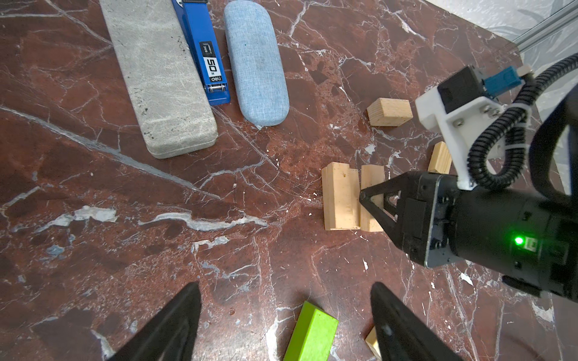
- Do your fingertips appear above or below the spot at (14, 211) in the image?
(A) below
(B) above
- (A)
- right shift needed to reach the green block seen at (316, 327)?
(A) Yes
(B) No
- (A)
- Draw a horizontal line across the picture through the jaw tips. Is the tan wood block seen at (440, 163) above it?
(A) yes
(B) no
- (A)
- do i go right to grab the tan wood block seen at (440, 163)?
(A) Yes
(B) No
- (A)
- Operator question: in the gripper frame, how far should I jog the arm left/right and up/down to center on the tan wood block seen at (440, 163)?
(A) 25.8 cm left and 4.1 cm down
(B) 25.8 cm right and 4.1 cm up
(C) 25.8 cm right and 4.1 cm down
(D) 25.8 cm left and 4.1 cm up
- (C)
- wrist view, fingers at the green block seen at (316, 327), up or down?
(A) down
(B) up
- (A)
